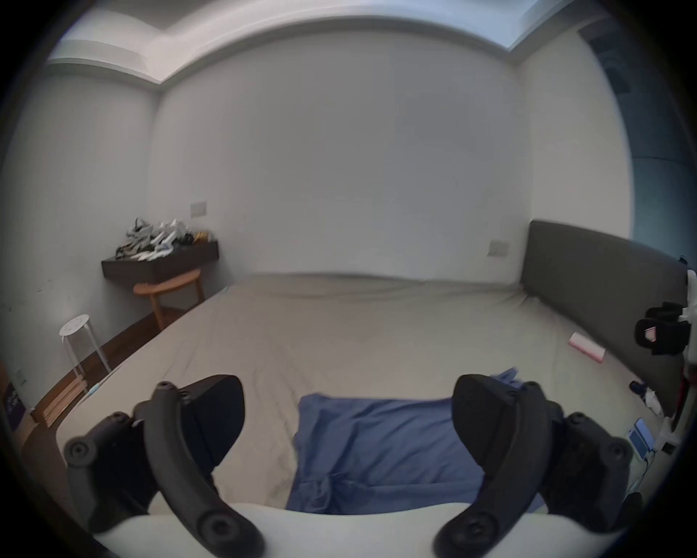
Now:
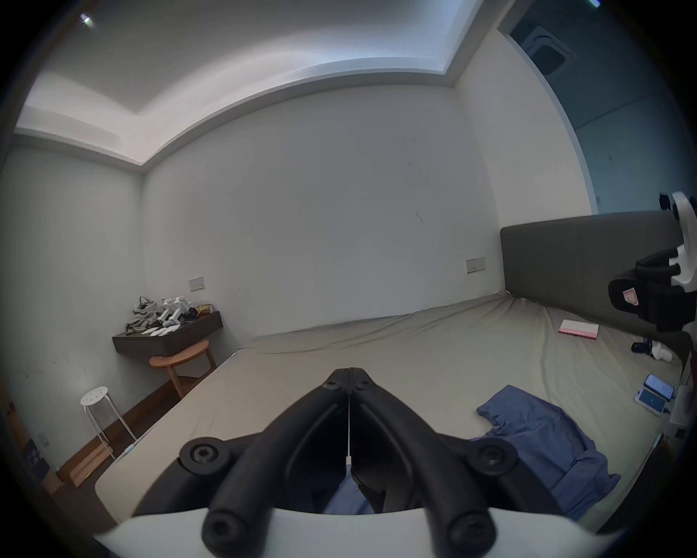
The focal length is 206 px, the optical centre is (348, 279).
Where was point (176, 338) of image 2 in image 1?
[166, 264]
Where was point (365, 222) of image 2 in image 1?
[396, 173]
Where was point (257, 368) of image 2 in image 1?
[248, 307]
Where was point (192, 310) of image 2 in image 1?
[188, 235]
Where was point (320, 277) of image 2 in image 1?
[334, 220]
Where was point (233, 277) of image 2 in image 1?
[239, 206]
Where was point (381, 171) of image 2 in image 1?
[424, 124]
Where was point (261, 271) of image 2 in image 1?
[271, 203]
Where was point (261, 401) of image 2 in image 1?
[247, 346]
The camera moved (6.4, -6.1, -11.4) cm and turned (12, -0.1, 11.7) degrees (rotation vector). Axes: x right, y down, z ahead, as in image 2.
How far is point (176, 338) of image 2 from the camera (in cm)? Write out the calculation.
Match in image 1: (166, 264)
Lens distortion: too large to triangulate
Depth: about 96.1 cm
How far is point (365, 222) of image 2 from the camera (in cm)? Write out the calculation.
Match in image 1: (396, 173)
Lens distortion: too large to triangulate
Depth: about 134.0 cm
